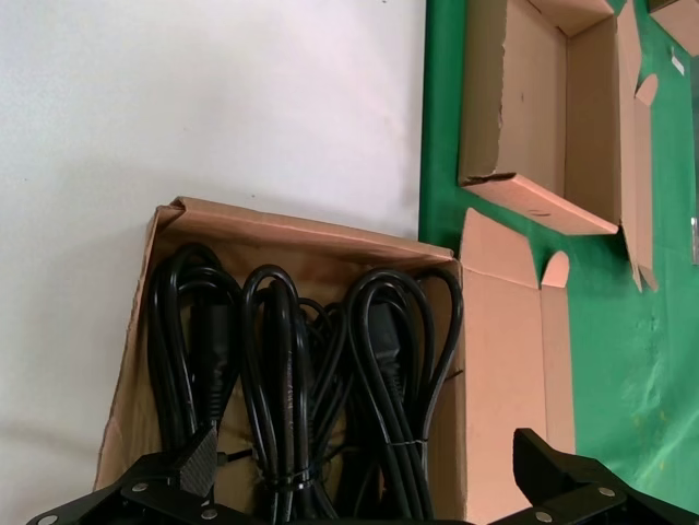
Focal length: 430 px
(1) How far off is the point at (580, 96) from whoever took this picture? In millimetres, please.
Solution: 459 millimetres.
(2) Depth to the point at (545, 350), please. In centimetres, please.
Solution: 39.5 centimetres.
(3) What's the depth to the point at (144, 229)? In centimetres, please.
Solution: 22.1 centimetres.
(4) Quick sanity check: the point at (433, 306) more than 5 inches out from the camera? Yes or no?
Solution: Yes.
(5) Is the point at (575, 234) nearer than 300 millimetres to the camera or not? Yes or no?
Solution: No.
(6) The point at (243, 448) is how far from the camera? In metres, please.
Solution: 0.229 metres.
